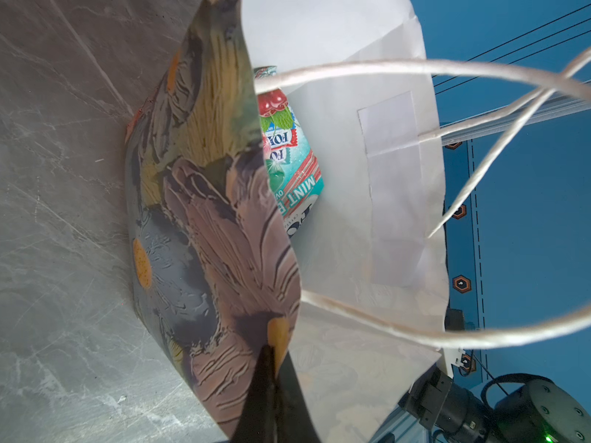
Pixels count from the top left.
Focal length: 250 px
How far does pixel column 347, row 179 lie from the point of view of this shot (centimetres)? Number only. 24.1
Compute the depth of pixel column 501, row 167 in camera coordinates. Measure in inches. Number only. 30.6
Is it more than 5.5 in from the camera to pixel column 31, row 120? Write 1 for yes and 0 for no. 1
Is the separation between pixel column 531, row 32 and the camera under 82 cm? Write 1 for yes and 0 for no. 1
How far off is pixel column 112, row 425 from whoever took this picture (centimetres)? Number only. 24.6
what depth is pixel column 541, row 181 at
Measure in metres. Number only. 0.712
